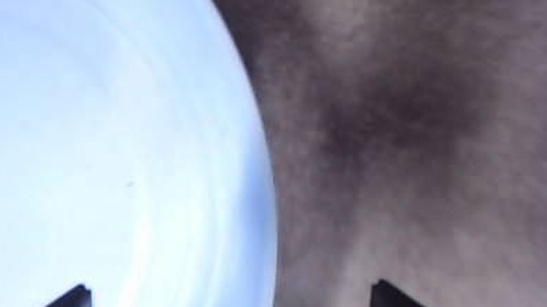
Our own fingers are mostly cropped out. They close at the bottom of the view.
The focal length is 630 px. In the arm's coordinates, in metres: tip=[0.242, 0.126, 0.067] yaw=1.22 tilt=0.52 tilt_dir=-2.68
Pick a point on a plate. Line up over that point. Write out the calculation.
Plate: at (18, 117)
Going straight down, the gripper lands at: (277, 275)
Offset right in the image ≈ -0.085 m
Offset up in the image ≈ 0.037 m
Image right, in the arm's axes = (cos(yaw), sin(yaw)) = (cos(1.22), sin(1.22)) = (0.344, 0.939)
Image up, in the arm's axes = (-sin(yaw), cos(yaw)) = (-0.939, 0.344)
Move = offset right * image right + offset up * image up = -0.085 * (0.344, 0.939) + 0.037 * (-0.939, 0.344) = (-0.064, -0.067) m
Target = tip + move = (0.242, 0.126) + (-0.064, -0.067) = (0.178, 0.059) m
Distance to move = sqrt((-0.064)^2 + (-0.067)^2) = 0.093 m
Lined up before moving (within 0.02 m)? 0.093 >= 0.02, so no
